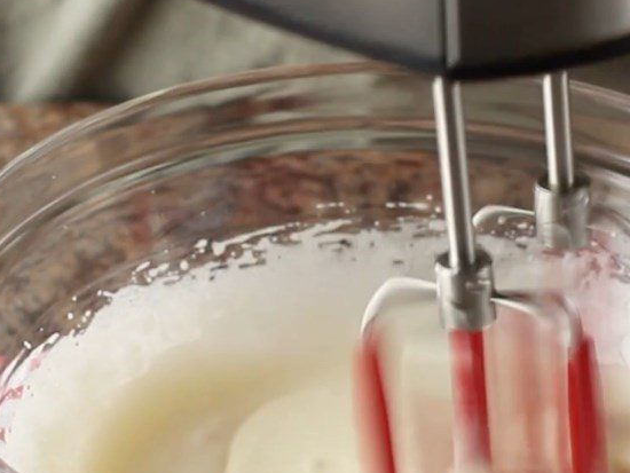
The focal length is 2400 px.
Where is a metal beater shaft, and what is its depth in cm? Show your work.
Location: (456, 204)
Edges: (442, 78), (470, 330)
Apparent span = √((470 - 442)² + (330 - 78)²) = 254 px
Actual span ≈ 6.7 cm
Depth = focal length × actual span / apparent span = 2400 × 6.7 / 254 = 63.3 cm
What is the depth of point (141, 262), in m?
0.88
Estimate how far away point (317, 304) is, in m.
0.89
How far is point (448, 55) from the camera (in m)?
0.56
